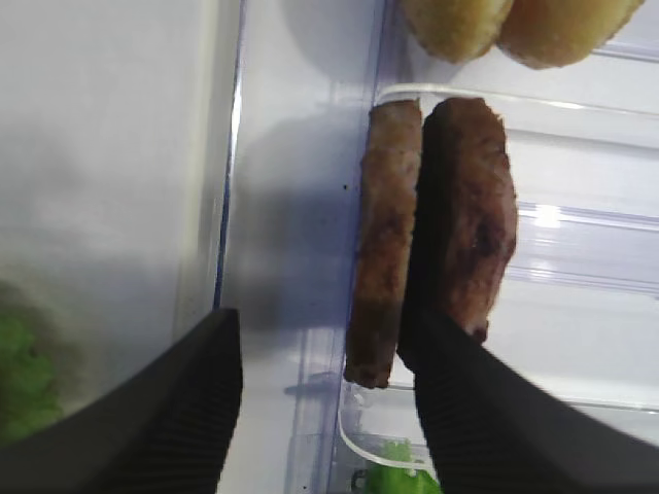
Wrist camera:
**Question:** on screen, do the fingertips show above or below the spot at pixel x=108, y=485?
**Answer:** above

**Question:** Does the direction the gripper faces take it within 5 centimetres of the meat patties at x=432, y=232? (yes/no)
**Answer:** yes

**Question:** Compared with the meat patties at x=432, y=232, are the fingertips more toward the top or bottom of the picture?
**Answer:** bottom

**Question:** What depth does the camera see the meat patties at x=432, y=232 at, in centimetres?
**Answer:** 13.9

